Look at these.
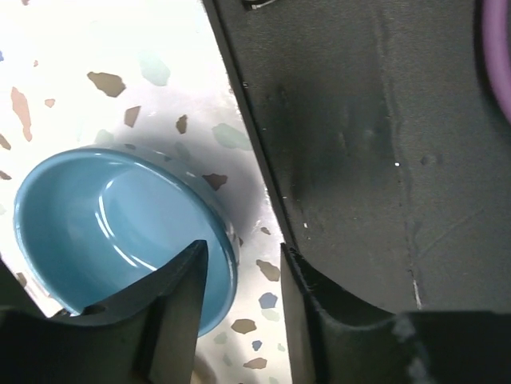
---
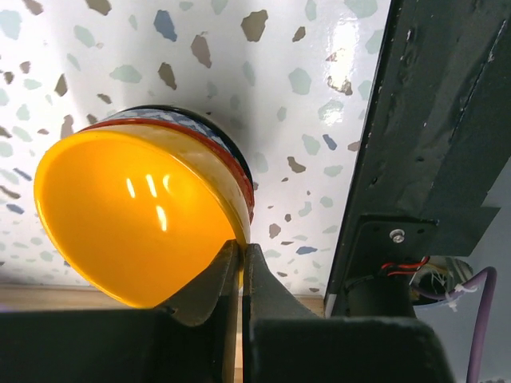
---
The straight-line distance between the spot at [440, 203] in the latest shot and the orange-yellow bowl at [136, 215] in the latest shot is 9.7 inches.
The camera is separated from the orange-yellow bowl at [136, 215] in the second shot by 7.4 inches.
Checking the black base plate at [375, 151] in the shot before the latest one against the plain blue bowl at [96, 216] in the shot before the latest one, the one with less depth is the black base plate.
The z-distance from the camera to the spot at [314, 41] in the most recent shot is 7.8 inches.
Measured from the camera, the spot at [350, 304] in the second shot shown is 12.5 inches away.
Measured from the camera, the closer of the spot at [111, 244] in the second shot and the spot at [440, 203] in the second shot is the spot at [111, 244] in the second shot.
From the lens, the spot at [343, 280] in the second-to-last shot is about 7.3 inches away.
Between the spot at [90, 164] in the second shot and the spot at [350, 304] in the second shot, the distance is 10.7 inches.
